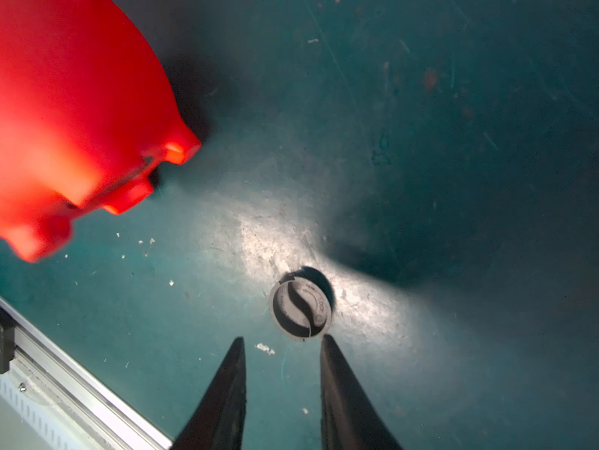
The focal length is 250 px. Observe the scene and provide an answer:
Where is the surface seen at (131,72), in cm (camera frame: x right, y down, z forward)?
(-7.0, -5.8, 9.5)

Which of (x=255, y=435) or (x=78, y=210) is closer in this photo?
(x=78, y=210)

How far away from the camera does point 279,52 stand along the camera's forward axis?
0.127m

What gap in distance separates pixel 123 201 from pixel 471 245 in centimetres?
18.0

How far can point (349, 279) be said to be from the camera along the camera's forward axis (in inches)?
5.56

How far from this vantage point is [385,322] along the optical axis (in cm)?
14.0

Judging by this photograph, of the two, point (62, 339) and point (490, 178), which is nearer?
point (490, 178)

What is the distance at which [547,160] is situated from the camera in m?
0.110

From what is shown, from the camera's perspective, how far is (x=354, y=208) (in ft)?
0.436

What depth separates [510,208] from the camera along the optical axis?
0.116 m

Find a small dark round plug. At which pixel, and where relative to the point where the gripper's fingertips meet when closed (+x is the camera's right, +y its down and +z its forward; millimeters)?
[300, 308], offset (8, -1, 52)

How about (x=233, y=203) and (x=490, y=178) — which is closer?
(x=490, y=178)

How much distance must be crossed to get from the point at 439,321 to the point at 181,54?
0.197 metres

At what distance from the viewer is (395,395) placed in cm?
14.7

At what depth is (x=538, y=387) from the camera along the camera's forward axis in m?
0.128

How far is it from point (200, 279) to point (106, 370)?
0.481 feet

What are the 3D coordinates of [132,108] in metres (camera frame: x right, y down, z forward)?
(-0.069, -0.045, 0.096)

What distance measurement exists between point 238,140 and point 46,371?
0.317 meters
